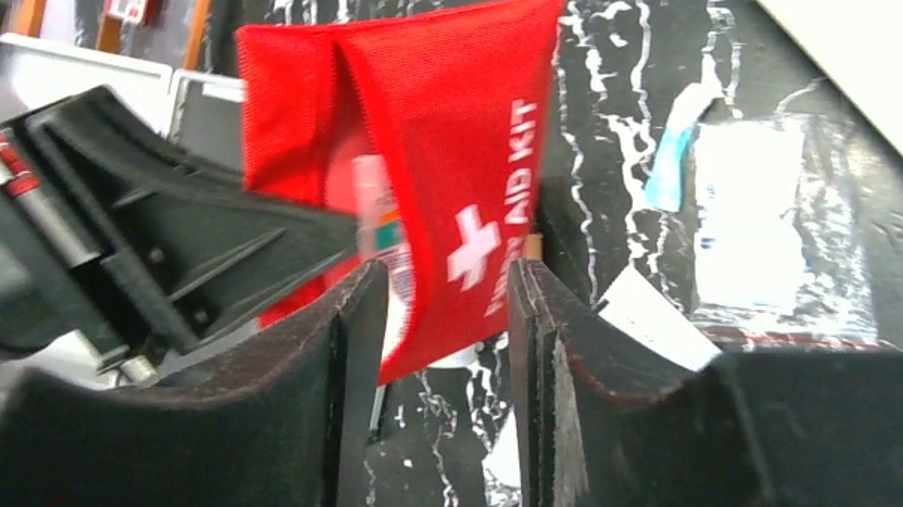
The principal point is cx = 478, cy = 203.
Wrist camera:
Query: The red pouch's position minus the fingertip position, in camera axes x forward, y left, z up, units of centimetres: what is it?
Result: (5.6, 0.5, 5.6)
